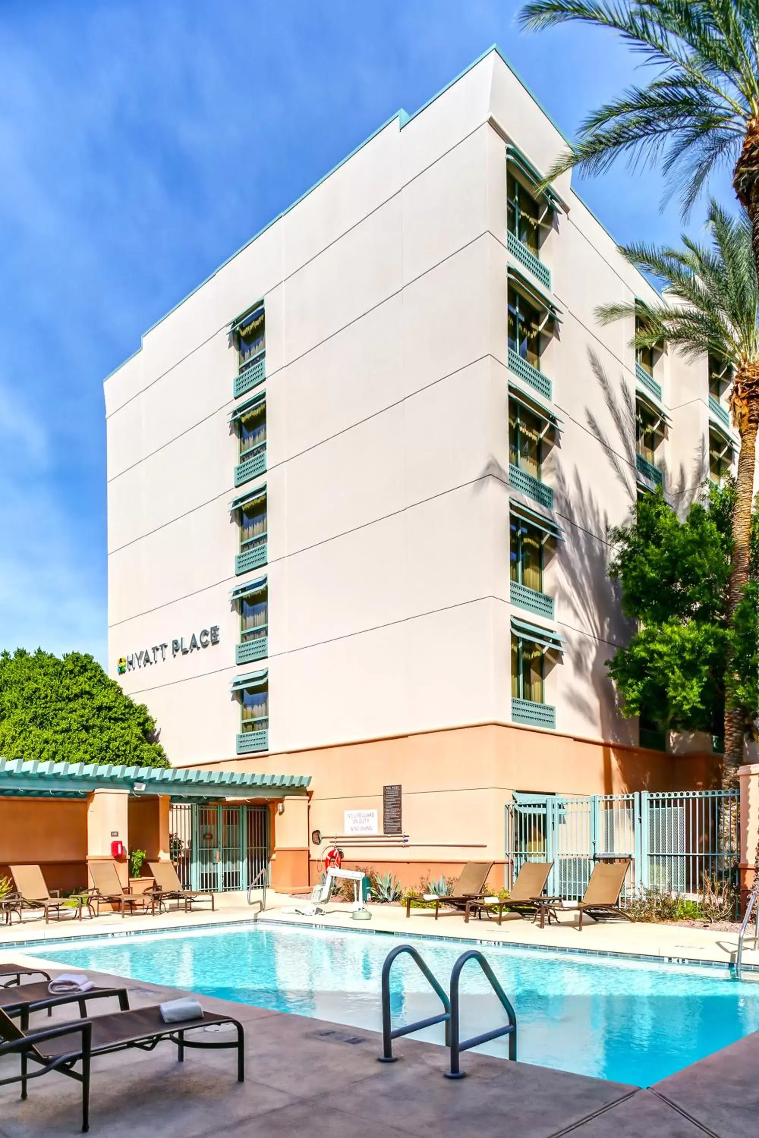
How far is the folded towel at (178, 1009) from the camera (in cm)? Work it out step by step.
Edge pixels: (160, 1013), (202, 1007)
Physical span: about 27.9 cm
Apparent span = sqrt((202 - 160)^2 + (1013 - 1007)^2) = 42 px
Focal length: about 990 px
Depth = focal length * physical span / apparent span = 990 * 27.9 / 42 = 657.6 cm
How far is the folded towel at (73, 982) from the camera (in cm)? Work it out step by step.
Edge pixels: (48, 986), (93, 983)
Physical span: about 36.1 cm
Apparent span = sqrt((93 - 48)^2 + (986 - 983)^2) = 45 px
Depth = focal length * physical span / apparent span = 990 * 36.1 / 45 = 794.2 cm
